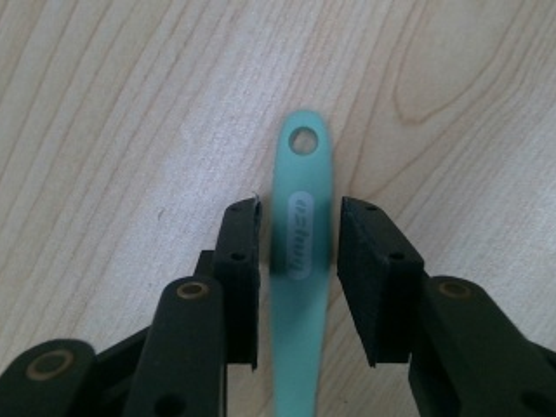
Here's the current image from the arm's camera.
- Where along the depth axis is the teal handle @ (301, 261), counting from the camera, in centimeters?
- Approximately 9.4 centimeters.
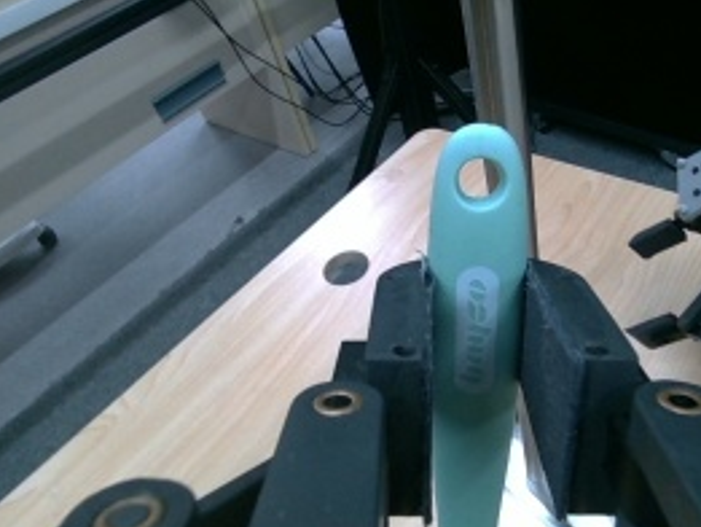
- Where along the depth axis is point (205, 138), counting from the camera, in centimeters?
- Approximately 212.4 centimeters.
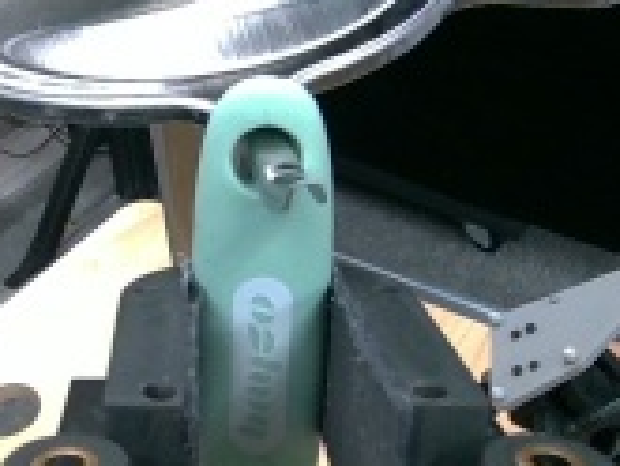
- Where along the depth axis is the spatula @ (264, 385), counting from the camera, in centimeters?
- Approximately 11.0 centimeters.
